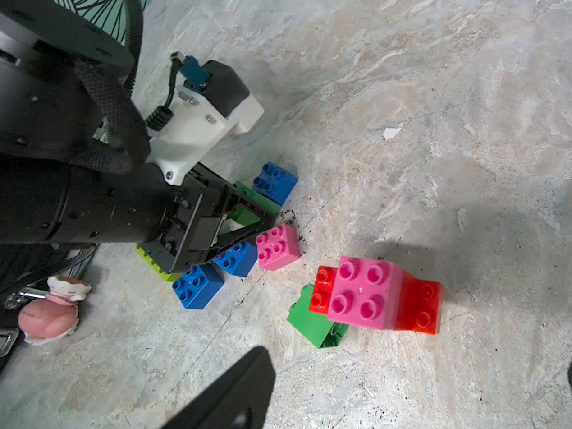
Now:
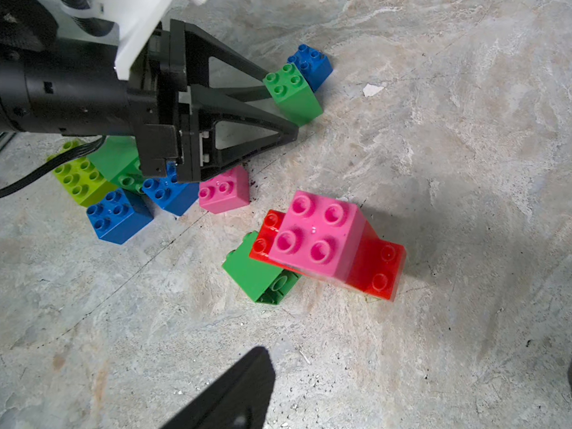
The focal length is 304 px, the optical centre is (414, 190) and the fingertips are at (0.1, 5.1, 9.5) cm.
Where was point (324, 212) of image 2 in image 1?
[367, 273]
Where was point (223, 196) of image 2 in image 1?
[278, 256]
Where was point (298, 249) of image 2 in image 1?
[350, 309]
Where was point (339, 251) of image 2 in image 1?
[384, 306]
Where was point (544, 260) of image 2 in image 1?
out of view
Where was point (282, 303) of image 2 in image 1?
[341, 344]
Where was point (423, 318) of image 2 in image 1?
[470, 342]
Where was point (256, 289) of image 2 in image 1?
[318, 337]
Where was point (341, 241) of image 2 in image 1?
[384, 297]
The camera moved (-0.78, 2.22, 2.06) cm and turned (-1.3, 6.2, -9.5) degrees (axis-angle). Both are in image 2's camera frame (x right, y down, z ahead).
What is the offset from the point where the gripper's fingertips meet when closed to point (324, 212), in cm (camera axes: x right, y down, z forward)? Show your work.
Same point in image 1: (367, 273)
Lens distortion: small, but non-square pixels can throw off triangulation
Depth by eye ≈ 13.6 cm
Right of the camera = (x − centre x) × depth / focal length = (324 − 414) × 13.6 / 304 = -4.0 cm
Down from the camera = (y − centre y) × depth / focal length = (212 − 190) × 13.6 / 304 = 1.0 cm
From the fingertips = (right, down, depth) − fingertips = (-4.0, 1.0, 13.6) − (0.1, 5.1, 9.5) = (-4.1, -4.1, 4.1) cm
Between the fingers? no
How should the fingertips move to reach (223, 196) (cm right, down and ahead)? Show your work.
Same point in image 1: (278, 256)
Lens distortion: small, but non-square pixels can throw off triangulation
Depth by eye ≈ 25.3 cm
Right of the camera = (x − centre x) × depth / focal length = (223 − 414) × 25.3 / 304 = -15.9 cm
Down from the camera = (y − centre y) × depth / focal length = (196 − 190) × 25.3 / 304 = 0.5 cm
From the fingertips = (right, down, depth) − fingertips = (-15.9, 0.5, 25.3) − (0.1, 5.1, 9.5) = (-16.0, -4.6, 15.8) cm
Between the fingers? no
